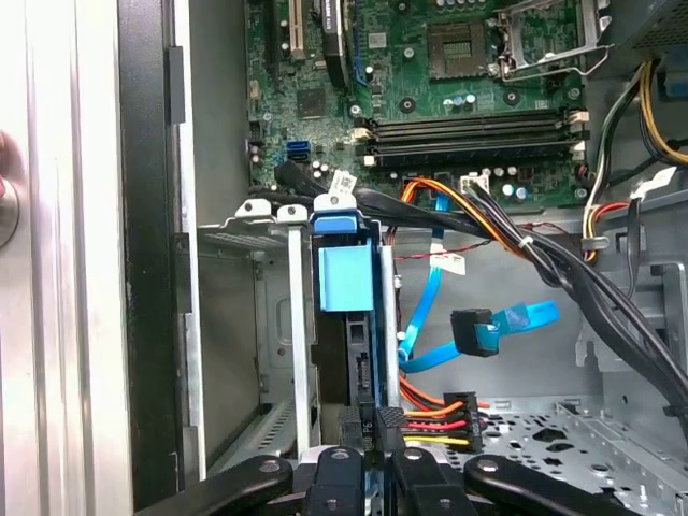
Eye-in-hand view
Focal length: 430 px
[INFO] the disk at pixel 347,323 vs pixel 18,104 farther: Pixel 18,104
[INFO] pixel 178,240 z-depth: 6.6 inches
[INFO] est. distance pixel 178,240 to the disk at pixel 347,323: 3.0 inches
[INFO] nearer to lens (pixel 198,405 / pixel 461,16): Pixel 198,405
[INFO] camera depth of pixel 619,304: 8.5 inches
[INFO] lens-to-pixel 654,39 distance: 10.3 inches
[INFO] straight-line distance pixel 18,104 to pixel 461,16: 14.7 inches
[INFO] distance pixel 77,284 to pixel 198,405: 9.9 inches
